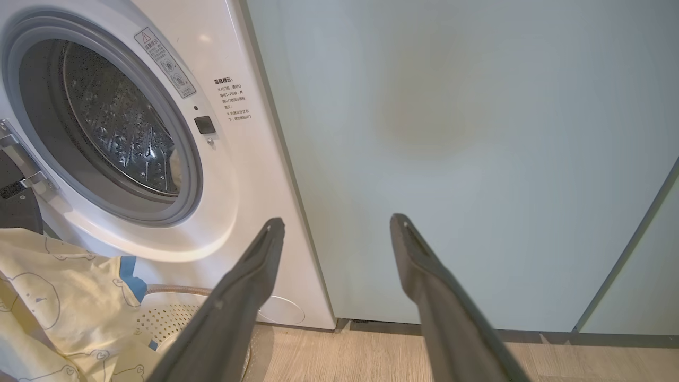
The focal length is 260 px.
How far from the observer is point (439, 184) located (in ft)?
0.99

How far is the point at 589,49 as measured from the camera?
0.20 meters

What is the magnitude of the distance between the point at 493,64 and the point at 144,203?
586mm

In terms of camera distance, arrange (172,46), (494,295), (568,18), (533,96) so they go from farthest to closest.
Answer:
(494,295), (172,46), (533,96), (568,18)

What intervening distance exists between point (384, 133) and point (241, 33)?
17.3 cm

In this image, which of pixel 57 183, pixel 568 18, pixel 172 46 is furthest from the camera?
pixel 57 183

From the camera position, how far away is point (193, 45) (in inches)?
10.18

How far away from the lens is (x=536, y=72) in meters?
0.22

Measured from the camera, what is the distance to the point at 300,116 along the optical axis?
284 millimetres

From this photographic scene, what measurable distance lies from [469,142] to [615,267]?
286mm

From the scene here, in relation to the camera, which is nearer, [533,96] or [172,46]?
[533,96]

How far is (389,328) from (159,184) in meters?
0.57

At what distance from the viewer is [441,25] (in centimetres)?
21.6

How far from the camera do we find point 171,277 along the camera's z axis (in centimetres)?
53.7

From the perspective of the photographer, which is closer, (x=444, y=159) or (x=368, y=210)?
(x=444, y=159)

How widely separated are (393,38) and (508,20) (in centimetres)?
9.4

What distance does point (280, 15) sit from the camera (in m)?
0.23

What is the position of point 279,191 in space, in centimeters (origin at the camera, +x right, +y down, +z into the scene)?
(-7.8, 0.1, 34.8)

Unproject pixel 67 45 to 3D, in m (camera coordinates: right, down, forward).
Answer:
(-0.404, -0.217, 0.358)

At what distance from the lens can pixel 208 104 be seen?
1.023 feet

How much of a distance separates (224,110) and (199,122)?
0.06 meters

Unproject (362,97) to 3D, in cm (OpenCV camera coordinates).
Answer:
(2.5, -9.4, 26.2)

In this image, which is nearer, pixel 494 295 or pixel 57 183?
pixel 494 295
